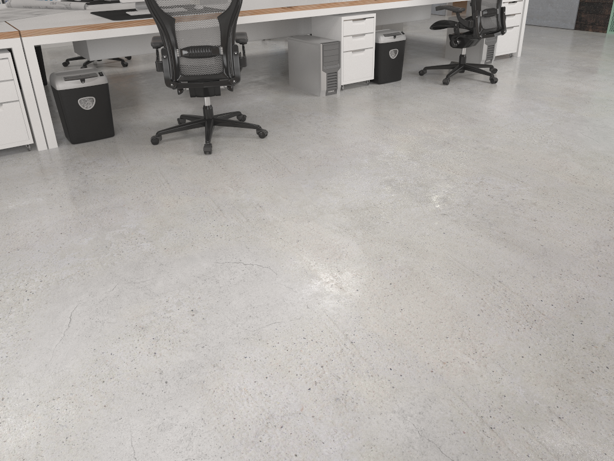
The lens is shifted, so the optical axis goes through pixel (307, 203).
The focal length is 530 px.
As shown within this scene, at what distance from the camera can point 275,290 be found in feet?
6.74

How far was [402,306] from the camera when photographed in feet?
6.39

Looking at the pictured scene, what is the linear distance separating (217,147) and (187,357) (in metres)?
2.03

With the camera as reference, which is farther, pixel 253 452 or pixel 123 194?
pixel 123 194

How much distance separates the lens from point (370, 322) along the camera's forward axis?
1.87 m

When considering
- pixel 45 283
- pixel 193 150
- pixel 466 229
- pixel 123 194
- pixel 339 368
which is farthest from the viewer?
pixel 193 150

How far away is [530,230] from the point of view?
2435 mm

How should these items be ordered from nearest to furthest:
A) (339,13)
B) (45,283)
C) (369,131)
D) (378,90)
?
(45,283) < (369,131) < (339,13) < (378,90)

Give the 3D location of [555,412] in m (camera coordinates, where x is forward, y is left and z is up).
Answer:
(1.49, -0.70, -0.59)

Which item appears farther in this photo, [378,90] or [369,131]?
[378,90]

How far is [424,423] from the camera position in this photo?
57.8 inches

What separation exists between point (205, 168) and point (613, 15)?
6969 millimetres

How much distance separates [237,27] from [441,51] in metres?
2.81

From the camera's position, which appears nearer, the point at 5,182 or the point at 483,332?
the point at 483,332

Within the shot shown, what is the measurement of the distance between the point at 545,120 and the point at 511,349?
2.70 m

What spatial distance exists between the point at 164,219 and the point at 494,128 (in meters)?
2.44

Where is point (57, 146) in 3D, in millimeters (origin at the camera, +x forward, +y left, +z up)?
(3650, 1712, 394)

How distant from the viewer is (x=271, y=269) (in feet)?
7.18

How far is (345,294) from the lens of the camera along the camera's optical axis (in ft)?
6.63

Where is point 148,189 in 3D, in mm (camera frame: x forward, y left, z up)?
(2954, 882, 79)

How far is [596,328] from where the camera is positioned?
1.81 meters

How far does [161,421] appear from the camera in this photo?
4.91ft

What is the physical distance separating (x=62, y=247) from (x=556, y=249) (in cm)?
218
